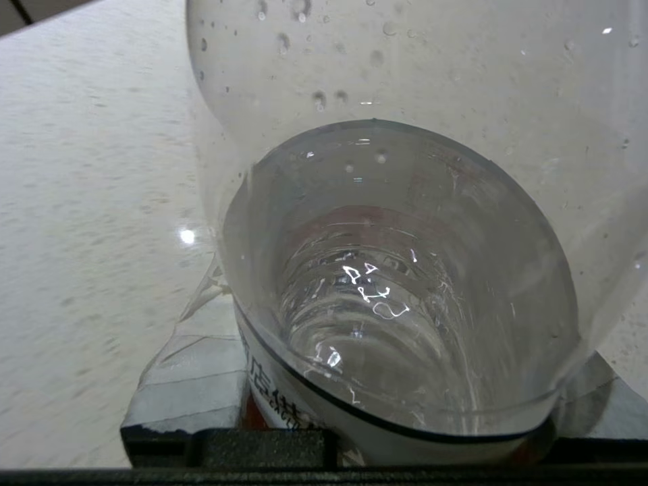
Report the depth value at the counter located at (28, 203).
215 mm
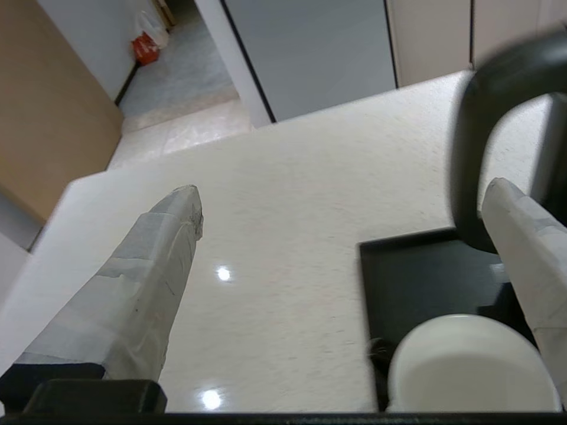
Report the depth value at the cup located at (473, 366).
220 mm
